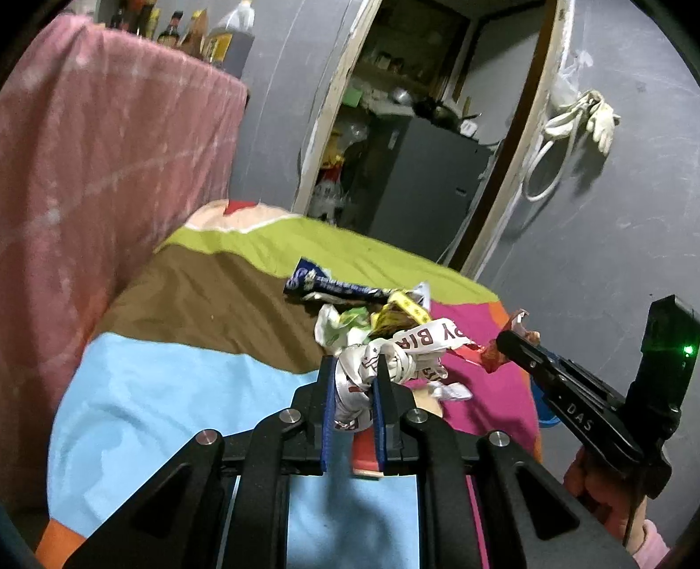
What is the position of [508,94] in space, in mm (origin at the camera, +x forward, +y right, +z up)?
(1015, 852, 1039)

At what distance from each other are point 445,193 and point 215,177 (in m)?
1.060

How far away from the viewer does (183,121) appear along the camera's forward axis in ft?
0.884

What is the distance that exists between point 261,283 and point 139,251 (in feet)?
0.627

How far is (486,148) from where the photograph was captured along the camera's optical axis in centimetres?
111.7

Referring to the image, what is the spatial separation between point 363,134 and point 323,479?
74.59 inches

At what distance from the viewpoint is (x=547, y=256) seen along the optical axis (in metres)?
0.786

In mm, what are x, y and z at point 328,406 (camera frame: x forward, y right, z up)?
(82, -7, -40)

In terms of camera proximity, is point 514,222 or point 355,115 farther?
point 355,115

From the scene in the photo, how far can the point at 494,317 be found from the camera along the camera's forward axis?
1.115ft

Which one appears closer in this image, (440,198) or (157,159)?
(157,159)

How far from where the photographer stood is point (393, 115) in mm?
1149

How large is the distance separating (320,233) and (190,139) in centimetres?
25.9

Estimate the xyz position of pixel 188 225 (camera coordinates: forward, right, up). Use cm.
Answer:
(32.4, -22.5, 8.4)

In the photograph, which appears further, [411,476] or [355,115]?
[355,115]

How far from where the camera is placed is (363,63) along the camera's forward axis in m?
1.479

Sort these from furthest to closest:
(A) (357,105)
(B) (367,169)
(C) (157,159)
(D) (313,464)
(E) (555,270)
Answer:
(A) (357,105)
(B) (367,169)
(E) (555,270)
(C) (157,159)
(D) (313,464)

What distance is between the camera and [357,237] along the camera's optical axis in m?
0.457

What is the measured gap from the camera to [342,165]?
164.7 cm

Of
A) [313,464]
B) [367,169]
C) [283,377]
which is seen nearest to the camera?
[313,464]

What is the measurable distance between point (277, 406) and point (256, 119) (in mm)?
732

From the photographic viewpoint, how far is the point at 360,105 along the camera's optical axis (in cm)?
158.2

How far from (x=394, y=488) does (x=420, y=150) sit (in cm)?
121.8
